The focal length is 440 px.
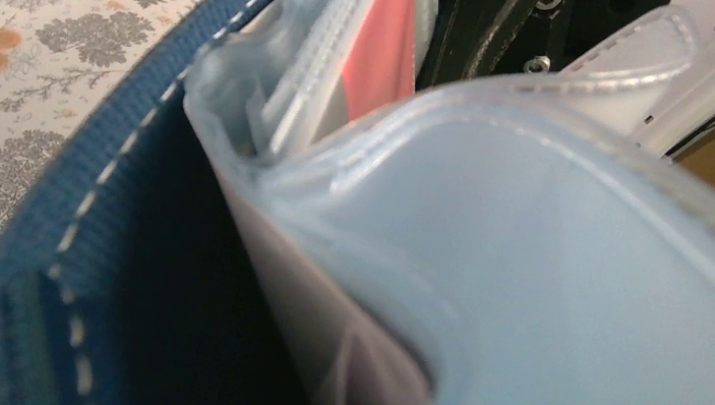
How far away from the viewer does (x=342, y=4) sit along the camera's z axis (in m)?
0.065

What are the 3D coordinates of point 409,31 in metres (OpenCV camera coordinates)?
(0.010, -0.032, 0.082)

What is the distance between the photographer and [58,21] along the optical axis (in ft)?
1.537

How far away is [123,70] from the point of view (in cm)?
46.8

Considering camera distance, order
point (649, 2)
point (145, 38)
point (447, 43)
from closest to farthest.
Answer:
point (447, 43)
point (649, 2)
point (145, 38)

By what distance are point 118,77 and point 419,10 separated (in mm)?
470

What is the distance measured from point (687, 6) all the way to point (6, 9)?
0.885 meters

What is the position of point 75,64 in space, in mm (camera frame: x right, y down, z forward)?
(-295, -144, 443)

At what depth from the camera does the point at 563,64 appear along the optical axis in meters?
0.122

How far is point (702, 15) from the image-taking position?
64.6 centimetres

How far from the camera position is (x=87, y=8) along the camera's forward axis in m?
0.500

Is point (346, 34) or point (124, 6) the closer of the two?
point (346, 34)

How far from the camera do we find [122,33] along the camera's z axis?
501 mm

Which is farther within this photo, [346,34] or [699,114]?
[699,114]

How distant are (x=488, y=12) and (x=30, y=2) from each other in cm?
57.4

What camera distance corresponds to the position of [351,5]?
66mm

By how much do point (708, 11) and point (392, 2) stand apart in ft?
2.615

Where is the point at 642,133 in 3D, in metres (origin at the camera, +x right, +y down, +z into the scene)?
(0.278, -0.067, 0.434)

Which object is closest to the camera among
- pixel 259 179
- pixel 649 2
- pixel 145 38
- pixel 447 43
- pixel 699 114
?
pixel 259 179

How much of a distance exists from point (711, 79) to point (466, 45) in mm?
420

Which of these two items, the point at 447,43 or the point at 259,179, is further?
the point at 447,43

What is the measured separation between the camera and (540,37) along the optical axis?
0.112 meters

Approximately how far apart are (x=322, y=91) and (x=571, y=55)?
9.9 centimetres
